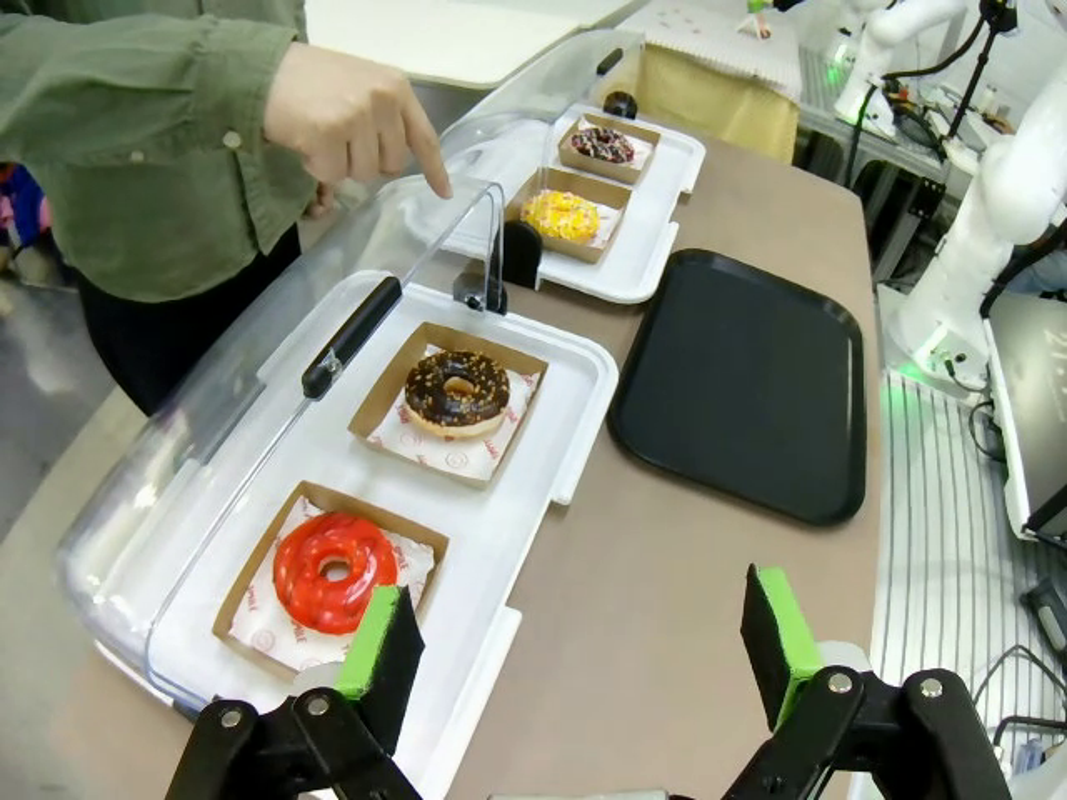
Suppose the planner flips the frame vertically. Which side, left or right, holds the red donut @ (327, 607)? left
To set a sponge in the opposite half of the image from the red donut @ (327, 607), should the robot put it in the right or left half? right
